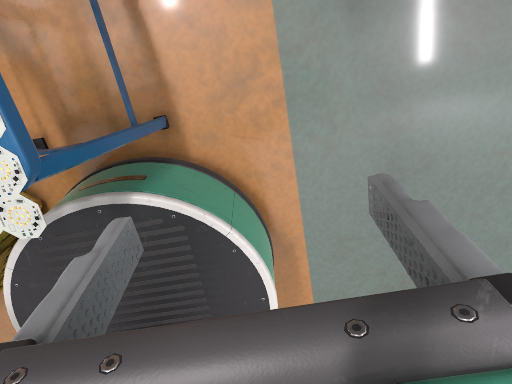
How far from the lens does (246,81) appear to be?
794 millimetres

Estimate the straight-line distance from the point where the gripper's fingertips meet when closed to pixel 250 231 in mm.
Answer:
568

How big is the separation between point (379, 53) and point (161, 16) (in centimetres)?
48.3

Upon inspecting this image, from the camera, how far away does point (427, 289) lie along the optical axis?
0.241 feet

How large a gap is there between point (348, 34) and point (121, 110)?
1.792ft

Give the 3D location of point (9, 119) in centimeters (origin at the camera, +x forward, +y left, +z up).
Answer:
(38.1, 27.2, 8.0)

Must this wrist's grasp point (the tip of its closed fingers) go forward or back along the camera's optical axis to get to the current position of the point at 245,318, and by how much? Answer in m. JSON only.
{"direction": "back", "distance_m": 0.089}

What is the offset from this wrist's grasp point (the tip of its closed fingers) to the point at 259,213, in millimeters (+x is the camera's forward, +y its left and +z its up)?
(691, -11, -43)

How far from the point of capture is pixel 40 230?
0.435 meters

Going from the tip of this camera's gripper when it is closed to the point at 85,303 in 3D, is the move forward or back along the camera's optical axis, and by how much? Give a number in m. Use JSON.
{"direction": "back", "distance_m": 0.049}

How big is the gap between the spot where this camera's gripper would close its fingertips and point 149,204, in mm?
499

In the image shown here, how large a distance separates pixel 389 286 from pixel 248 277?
0.568 meters

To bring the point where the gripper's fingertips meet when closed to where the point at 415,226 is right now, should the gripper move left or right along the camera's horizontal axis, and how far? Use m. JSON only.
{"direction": "right", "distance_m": 0.056}

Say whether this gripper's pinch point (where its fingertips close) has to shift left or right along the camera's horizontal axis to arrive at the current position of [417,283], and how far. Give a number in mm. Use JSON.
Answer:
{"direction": "right", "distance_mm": 57}

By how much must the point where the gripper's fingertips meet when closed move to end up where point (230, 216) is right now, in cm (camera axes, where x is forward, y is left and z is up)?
(53.3, 4.9, -3.9)

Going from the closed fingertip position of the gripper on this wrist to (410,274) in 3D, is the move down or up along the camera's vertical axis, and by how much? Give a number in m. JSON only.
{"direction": "down", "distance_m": 0.018}

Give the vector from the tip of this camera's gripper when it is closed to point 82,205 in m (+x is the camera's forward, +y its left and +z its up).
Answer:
(0.460, 0.311, -0.014)

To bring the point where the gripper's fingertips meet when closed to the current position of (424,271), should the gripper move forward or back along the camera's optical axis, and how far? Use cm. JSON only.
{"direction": "back", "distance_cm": 5.8}

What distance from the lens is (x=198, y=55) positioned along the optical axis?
769 millimetres

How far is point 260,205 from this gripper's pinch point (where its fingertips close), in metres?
0.767
